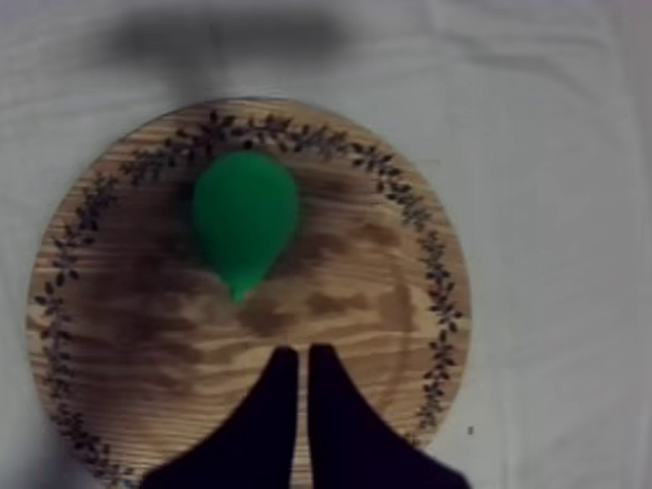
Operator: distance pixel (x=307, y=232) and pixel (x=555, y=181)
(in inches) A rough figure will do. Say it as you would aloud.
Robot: eight inches
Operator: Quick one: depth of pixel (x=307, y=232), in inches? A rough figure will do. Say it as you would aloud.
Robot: thirteen inches
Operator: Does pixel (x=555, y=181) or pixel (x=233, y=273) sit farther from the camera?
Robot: pixel (x=555, y=181)
